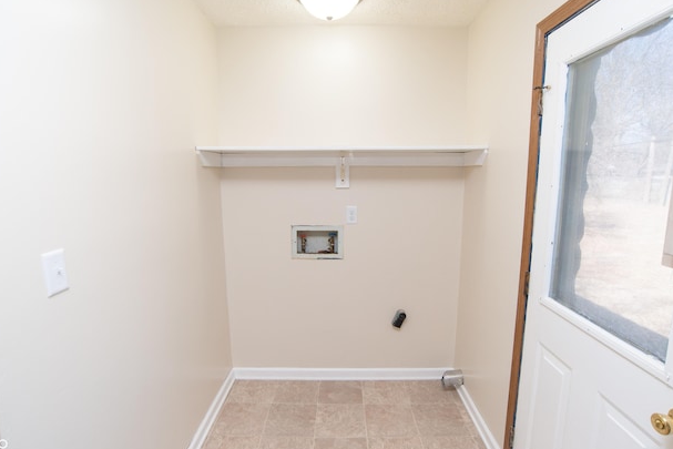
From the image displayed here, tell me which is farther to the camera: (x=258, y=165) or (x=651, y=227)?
(x=258, y=165)

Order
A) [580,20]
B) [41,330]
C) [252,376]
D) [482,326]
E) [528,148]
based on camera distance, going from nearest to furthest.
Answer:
[41,330] < [580,20] < [528,148] < [482,326] < [252,376]

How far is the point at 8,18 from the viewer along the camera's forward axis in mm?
715

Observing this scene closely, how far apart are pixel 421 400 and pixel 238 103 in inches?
93.2

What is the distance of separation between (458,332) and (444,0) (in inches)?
82.4

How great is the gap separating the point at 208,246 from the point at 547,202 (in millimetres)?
1781

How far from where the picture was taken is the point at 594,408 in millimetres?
1031

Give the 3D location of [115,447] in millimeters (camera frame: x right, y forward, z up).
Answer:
(-787, 1090, -794)

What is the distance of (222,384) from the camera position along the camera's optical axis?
2106mm

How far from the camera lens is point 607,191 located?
3.29 feet

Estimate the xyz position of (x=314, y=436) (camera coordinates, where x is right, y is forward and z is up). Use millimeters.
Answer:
(-131, 1804, -1235)

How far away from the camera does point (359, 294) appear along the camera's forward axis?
7.37 ft

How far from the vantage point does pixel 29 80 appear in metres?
0.77

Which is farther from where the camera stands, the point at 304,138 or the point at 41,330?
the point at 304,138

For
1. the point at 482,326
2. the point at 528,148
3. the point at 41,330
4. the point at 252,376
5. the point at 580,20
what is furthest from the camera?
the point at 252,376

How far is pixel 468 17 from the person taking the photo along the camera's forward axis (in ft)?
6.23

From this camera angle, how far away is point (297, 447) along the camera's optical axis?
1733mm

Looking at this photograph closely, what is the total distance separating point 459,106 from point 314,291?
162cm

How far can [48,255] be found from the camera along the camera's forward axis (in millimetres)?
821

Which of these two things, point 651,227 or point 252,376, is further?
point 252,376

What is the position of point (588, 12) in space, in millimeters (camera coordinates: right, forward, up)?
(819, 1017, 690)

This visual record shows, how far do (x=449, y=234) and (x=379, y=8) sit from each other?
1.48 meters

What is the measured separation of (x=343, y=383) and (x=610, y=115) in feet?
7.05
